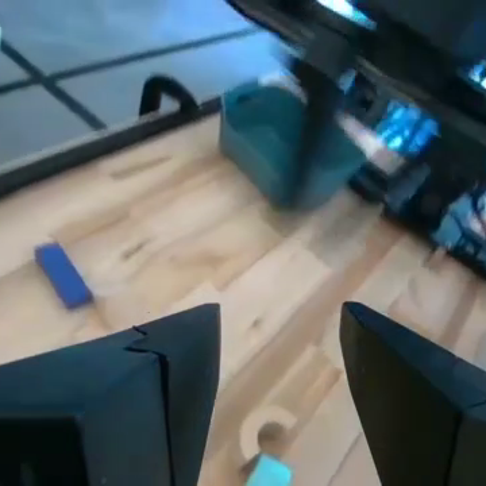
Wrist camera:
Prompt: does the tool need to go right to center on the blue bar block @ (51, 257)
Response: No

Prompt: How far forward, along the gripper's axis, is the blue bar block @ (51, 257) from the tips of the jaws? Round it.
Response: I'd say 31 centimetres.

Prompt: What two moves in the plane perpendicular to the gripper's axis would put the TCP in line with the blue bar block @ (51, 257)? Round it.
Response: It's 20 centimetres left and 10 centimetres down in the gripper's frame.

